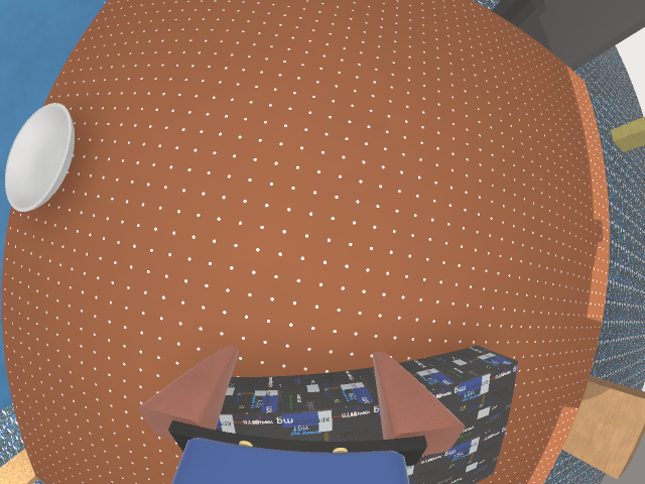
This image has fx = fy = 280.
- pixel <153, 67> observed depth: 171 mm.
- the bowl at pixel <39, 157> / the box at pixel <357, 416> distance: 317 mm.
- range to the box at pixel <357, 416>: 127 mm.
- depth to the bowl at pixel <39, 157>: 146 mm.
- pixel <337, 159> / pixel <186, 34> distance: 180 mm.
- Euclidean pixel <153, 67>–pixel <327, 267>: 218 mm.
